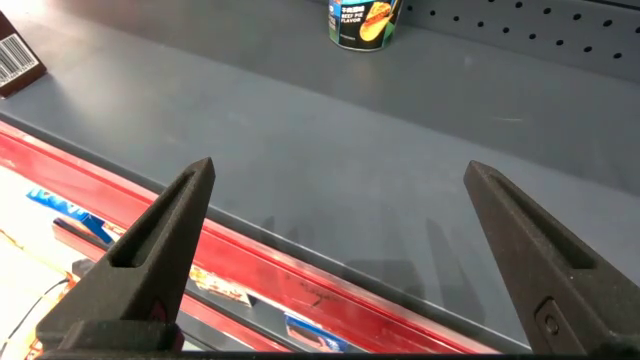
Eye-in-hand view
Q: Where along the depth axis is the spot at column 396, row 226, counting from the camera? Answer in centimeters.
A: I'd say 24.0 cm.
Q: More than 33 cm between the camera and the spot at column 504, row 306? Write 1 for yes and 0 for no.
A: 0
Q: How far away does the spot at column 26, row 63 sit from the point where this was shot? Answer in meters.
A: About 0.298 m.
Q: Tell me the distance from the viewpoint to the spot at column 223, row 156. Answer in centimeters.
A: The spot at column 223, row 156 sits about 26.9 cm away.
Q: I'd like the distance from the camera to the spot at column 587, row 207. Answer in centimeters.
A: Somewhere near 25.6 cm.
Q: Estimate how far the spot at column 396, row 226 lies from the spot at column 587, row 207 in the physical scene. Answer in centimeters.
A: 15.8 cm or so.
